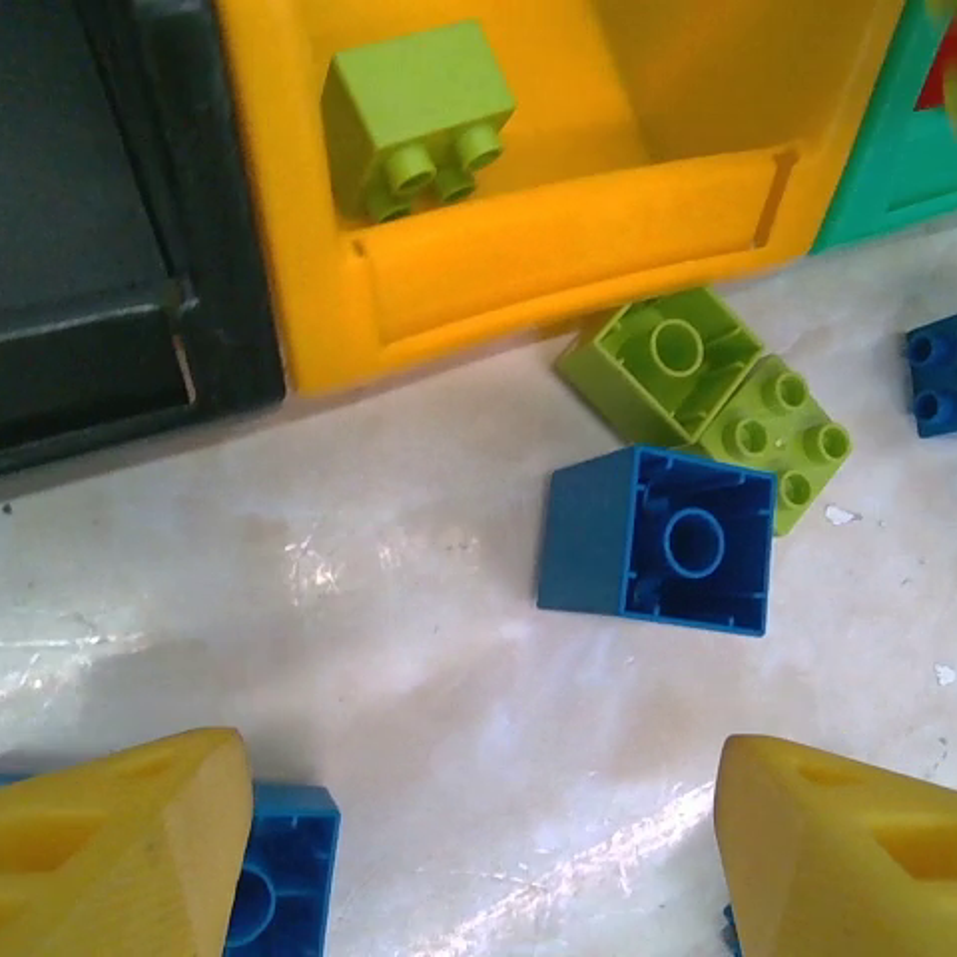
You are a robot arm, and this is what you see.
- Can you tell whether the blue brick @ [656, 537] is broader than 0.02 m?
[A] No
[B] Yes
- B
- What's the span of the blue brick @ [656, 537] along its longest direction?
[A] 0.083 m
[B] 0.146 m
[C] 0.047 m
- C
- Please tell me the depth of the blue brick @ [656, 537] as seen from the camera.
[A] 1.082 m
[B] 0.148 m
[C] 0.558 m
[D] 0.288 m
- B
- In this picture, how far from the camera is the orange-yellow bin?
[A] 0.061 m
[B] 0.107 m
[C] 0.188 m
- C
